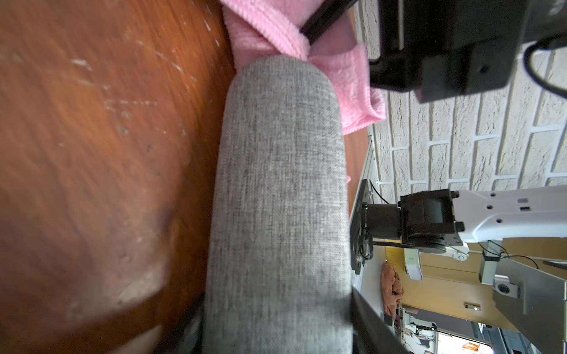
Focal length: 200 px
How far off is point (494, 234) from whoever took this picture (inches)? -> Roughly 10.9 inches.
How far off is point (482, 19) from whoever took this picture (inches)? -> Roughly 2.9 inches.
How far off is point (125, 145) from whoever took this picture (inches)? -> Roughly 2.7 inches.
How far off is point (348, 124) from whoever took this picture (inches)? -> Roughly 5.0 inches.
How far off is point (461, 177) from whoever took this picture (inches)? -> Roughly 23.4 inches.
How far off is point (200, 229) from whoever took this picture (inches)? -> Roughly 3.7 inches.
